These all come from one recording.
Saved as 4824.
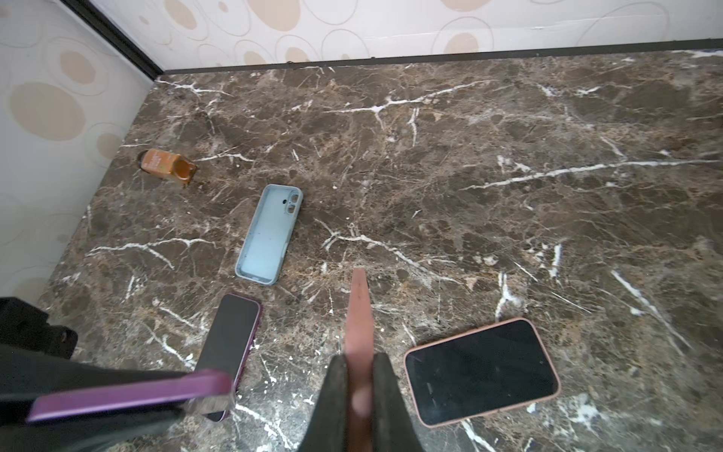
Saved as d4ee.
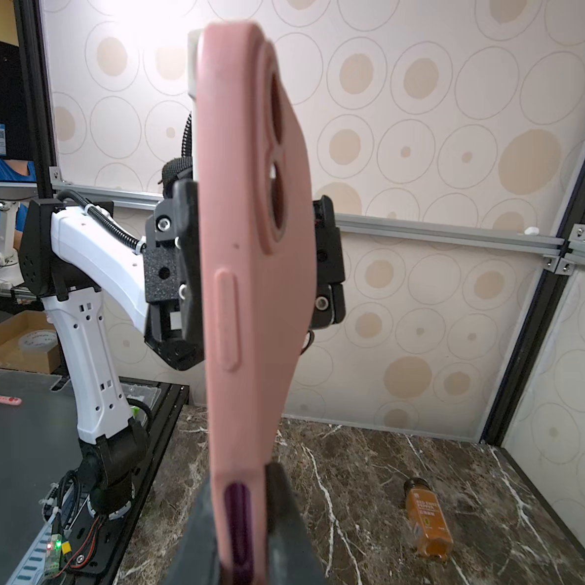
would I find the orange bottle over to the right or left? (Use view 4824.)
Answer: Left.
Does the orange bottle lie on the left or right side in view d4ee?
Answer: Right.
